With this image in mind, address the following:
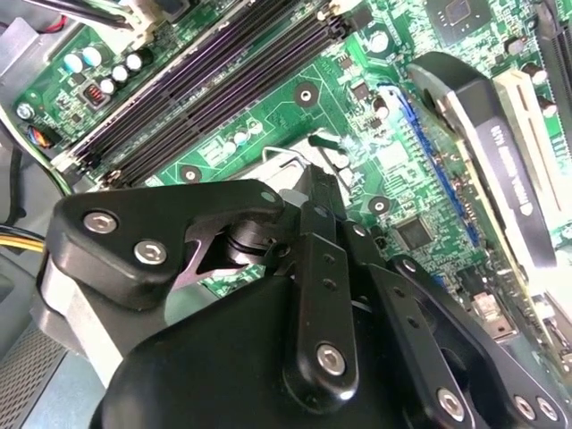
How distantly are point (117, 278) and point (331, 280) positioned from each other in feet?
0.158

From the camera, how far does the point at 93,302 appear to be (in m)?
0.070

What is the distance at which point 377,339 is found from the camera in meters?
0.083

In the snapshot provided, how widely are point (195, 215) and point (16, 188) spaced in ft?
0.607

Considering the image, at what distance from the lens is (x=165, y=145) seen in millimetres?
182

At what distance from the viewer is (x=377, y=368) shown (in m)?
0.076

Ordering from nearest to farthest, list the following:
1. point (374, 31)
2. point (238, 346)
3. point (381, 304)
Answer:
1. point (238, 346)
2. point (381, 304)
3. point (374, 31)

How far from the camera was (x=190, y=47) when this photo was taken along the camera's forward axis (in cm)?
12.9

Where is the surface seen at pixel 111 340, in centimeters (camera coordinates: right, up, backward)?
(-3.3, -2.4, -6.6)

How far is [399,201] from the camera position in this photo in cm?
20.0

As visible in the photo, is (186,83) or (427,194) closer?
(186,83)

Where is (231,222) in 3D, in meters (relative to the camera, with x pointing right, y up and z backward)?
(-0.016, -0.003, -0.106)

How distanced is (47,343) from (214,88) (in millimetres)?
151

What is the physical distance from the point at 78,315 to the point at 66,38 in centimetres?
14.8

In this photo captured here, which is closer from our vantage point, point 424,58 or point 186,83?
point 424,58

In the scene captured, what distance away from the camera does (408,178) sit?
0.629 ft

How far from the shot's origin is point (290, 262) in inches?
3.81

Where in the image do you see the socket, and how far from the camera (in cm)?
[276, 170], 18.5 cm
